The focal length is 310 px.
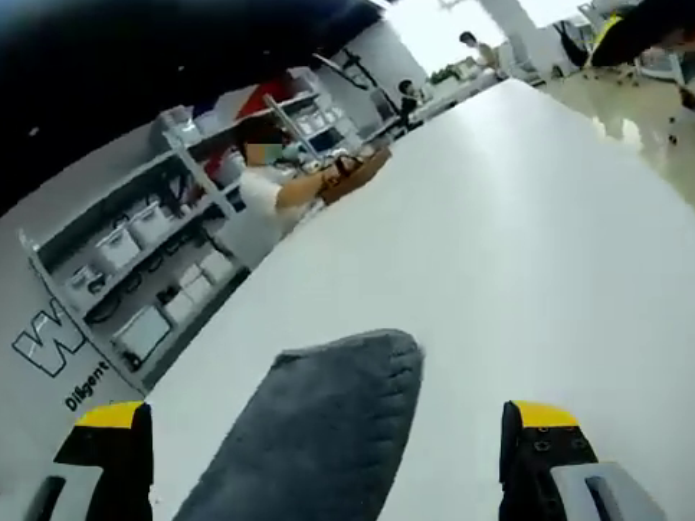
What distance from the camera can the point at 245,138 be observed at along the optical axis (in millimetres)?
1446

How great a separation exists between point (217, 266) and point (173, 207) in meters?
0.875

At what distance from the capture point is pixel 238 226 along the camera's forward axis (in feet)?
5.677

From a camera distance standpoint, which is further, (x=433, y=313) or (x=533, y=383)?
(x=433, y=313)

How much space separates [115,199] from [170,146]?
30.52 inches

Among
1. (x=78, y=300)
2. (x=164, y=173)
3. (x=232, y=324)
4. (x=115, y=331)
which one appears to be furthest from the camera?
(x=164, y=173)

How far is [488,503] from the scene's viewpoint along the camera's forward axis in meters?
0.110

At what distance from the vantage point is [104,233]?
2.043 meters

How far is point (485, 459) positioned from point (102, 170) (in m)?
3.324

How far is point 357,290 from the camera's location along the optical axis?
443 mm

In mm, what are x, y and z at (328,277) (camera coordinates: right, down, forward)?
(-35, 31, 566)

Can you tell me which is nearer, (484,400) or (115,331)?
(484,400)

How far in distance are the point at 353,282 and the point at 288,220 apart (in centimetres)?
106.1

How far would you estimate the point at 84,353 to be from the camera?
164.5 cm

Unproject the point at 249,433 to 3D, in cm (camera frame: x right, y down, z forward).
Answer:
(-9.0, 16.5, 24.5)

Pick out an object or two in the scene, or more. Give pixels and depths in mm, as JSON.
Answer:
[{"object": "white table", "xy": [533, 245], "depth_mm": 260}, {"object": "folded dark grey towel", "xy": [302, 468], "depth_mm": 178}]

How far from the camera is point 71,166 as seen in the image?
6.211ft

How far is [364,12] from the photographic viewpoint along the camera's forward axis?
4.117m
